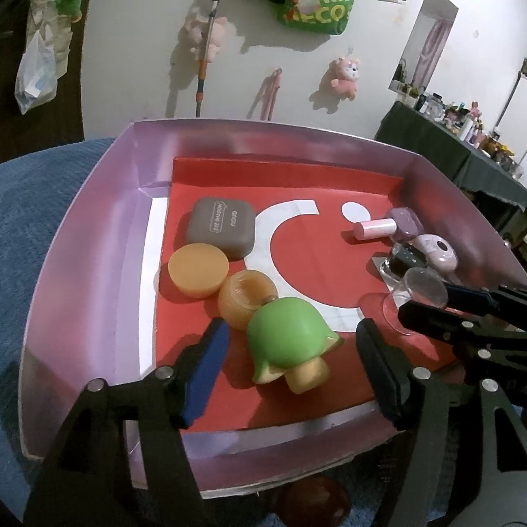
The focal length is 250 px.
required jaw opening for the brown eye shadow case: 4.8 centimetres
more distant of the pink-walled box / the brown eye shadow case: The brown eye shadow case
far object the orange jar vs the green-capped toy bottle: The orange jar
distance the green-capped toy bottle at (290, 340) to the orange jar at (245, 297): 4.2 centimetres
